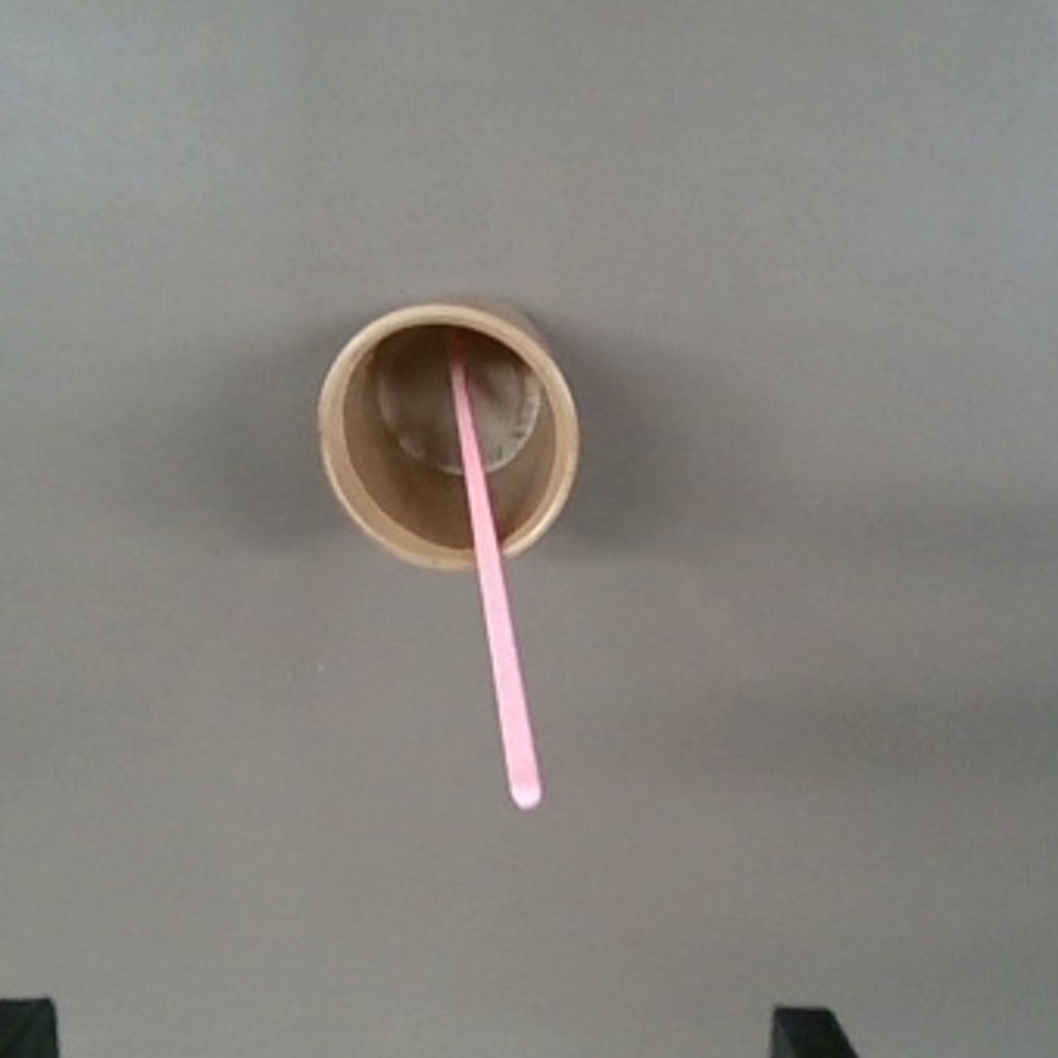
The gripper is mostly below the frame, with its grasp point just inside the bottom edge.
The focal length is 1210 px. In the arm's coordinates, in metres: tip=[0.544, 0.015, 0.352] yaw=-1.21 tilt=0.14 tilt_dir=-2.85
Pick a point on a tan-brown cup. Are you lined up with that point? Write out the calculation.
Tan-brown cup: at (413, 510)
Where the gripper would land: (479, 523)
Offset right in the picture ≈ -0.021 m
Offset up in the picture ≈ 0.021 m
Picture right, in the arm's axes = (cos(yaw), sin(yaw)) = (cos(-1.21), sin(-1.21)) = (0.353, -0.936)
Picture up, in the arm's axes = (-sin(yaw), cos(yaw)) = (0.936, 0.353)
Move = offset right · picture right + offset up · picture up = -0.021 · (0.353, -0.936) + 0.021 · (0.936, 0.353) = (0.012, 0.027) m
New position = tip + move = (0.544, 0.015) + (0.012, 0.027) = (0.556, 0.042) m
Distance to move = √(0.012² + 0.027²) = 0.030 m
Lined up (within 0.02 m)? 0.030 ≥ 0.02, so no
